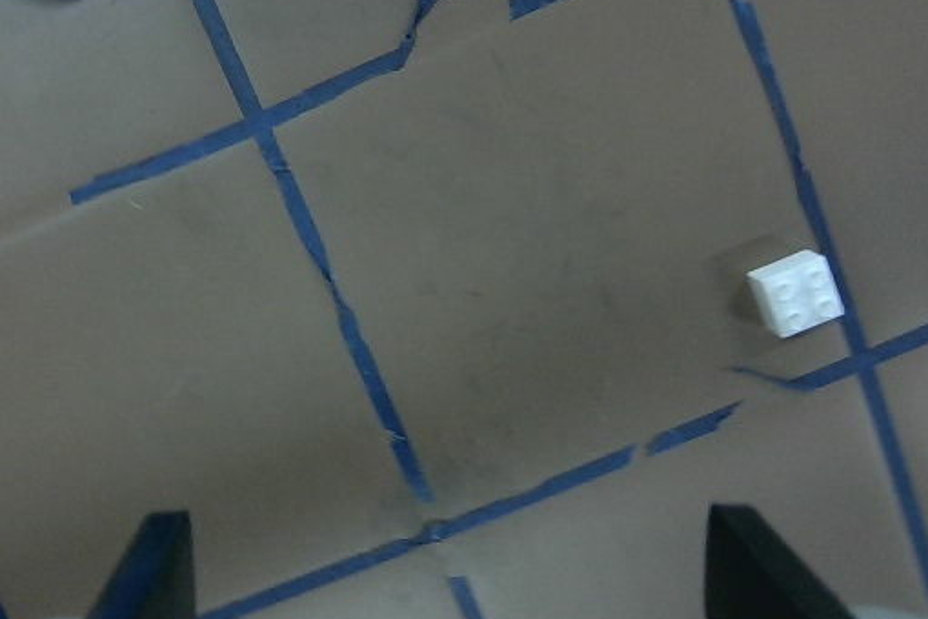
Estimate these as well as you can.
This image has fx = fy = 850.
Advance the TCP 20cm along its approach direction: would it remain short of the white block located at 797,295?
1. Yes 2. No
1.
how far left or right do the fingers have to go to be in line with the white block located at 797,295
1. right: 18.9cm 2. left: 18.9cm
1.
